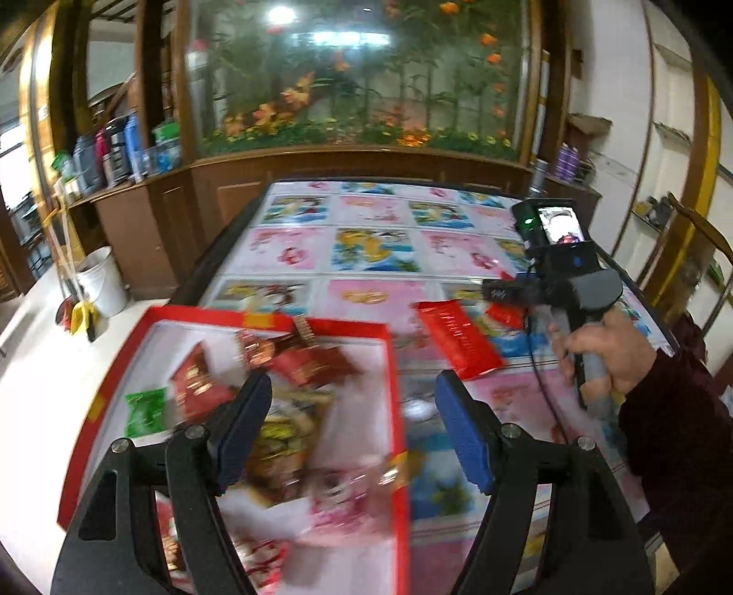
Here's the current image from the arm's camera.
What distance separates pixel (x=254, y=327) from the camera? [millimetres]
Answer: It's 265 mm away.
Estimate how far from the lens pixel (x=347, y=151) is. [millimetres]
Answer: 1174 mm from the camera.
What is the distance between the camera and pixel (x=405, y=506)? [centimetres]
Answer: Roughly 13.7 cm from the viewpoint.
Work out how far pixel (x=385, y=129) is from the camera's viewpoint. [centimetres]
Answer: The depth is 120.3 cm.
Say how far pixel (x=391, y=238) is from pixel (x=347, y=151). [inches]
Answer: Approximately 36.8 in.
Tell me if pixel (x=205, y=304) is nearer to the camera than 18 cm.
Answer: No.
